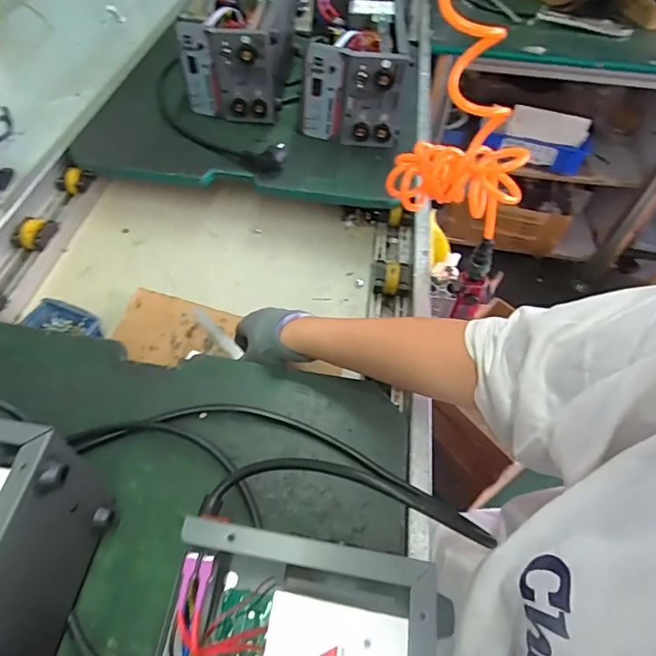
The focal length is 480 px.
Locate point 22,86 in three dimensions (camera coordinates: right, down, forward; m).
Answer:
(-0.671, -0.530, 0.976)

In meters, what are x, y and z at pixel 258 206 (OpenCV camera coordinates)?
(-0.119, -0.206, 0.796)

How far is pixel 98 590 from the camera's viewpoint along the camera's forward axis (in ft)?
1.376

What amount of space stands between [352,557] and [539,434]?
14.6 cm

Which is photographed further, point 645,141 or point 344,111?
point 645,141

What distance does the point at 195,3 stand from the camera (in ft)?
3.714

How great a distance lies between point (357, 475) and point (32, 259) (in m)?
0.610

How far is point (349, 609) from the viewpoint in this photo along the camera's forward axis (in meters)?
0.300

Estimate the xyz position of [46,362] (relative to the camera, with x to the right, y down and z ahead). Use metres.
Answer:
(-0.322, 0.039, 0.534)

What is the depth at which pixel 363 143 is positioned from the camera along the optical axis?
0.819 metres

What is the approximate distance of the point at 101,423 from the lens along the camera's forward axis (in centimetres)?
49.2

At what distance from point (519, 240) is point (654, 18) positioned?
25.89 inches

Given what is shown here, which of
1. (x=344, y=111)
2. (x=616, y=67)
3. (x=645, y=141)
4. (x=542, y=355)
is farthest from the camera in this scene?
(x=645, y=141)

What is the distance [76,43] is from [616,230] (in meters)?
1.572

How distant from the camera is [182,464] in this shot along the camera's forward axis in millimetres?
478

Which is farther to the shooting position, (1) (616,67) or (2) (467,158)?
(1) (616,67)

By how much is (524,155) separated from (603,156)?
112.9cm

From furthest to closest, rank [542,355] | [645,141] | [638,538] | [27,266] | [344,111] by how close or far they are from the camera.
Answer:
[645,141]
[344,111]
[27,266]
[542,355]
[638,538]

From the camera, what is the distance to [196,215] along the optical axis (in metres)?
0.788

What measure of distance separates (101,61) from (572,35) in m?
1.158

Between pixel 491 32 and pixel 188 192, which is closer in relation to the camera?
pixel 491 32

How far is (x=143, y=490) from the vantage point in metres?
0.463

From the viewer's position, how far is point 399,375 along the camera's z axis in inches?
20.17
